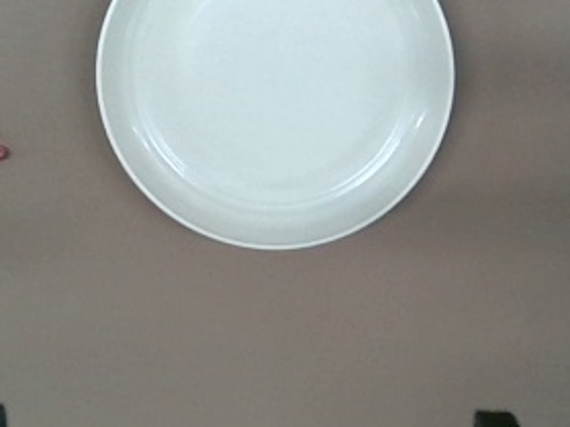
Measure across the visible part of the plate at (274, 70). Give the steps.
Physical size ≈ 19.8 cm
Edge pixels: (97, 74), (452, 74)
Size in pixels = 452 − 97 = 355 px
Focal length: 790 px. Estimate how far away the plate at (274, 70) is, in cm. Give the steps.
Distance = focal length × physical size / size in pixels = 790 × 19.8 / 355 = 44.1 cm
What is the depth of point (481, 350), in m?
0.51
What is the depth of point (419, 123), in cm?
45.6
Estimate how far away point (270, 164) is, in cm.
47.3
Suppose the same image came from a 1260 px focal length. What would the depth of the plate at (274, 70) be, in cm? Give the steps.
Distance = focal length × physical size / size in pixels = 1260 × 19.8 / 355 = 70.3 cm
